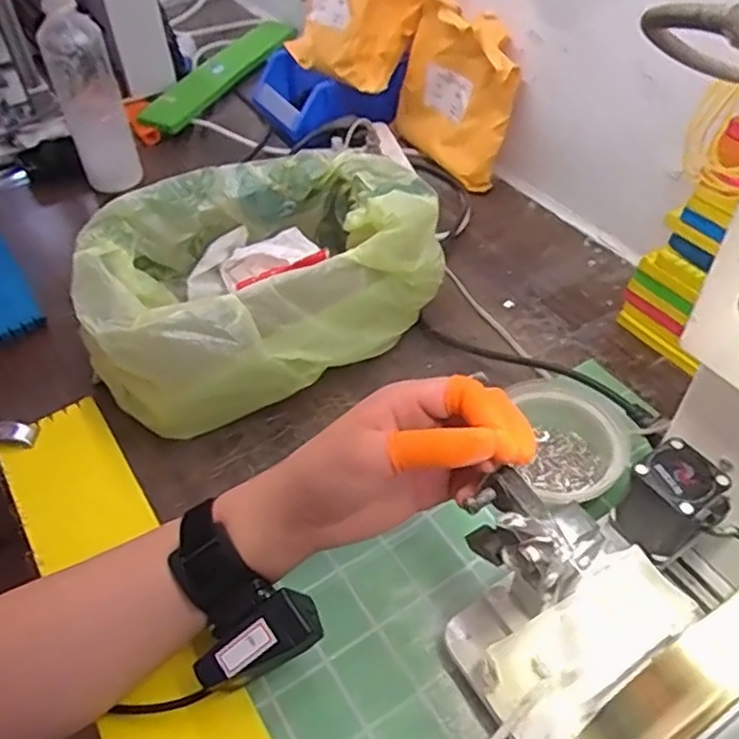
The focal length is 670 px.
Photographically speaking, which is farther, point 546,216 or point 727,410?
point 546,216

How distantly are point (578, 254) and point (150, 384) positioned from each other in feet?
1.46

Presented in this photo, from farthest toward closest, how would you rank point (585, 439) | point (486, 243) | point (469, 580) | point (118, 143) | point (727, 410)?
1. point (118, 143)
2. point (486, 243)
3. point (585, 439)
4. point (469, 580)
5. point (727, 410)

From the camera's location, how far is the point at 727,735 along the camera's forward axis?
0.688ft

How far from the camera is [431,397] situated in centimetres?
36.9

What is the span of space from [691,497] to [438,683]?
0.19 m

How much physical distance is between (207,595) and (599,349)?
40.2 cm

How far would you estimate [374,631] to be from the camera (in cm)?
43.6

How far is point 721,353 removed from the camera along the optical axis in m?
0.31

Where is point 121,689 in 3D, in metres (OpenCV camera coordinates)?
(-0.144, 0.186, 0.388)

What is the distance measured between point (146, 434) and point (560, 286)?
0.41 m

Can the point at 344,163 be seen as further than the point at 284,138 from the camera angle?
No

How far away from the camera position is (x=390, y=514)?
38.9cm

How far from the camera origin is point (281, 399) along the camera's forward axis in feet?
1.80

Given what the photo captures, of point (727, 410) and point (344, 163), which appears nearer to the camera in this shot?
point (727, 410)

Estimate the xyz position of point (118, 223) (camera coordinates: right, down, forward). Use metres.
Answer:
(-0.213, -0.124, 0.566)

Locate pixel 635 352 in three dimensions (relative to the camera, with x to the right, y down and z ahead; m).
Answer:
(0.237, -0.015, 0.596)

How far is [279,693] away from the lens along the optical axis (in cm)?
41.0

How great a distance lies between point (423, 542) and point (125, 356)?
254 millimetres

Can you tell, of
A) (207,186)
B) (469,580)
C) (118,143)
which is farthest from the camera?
(118,143)

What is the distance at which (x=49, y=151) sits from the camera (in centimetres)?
87.3

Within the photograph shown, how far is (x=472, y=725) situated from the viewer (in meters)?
0.40

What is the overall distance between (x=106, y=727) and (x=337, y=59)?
2.301 feet
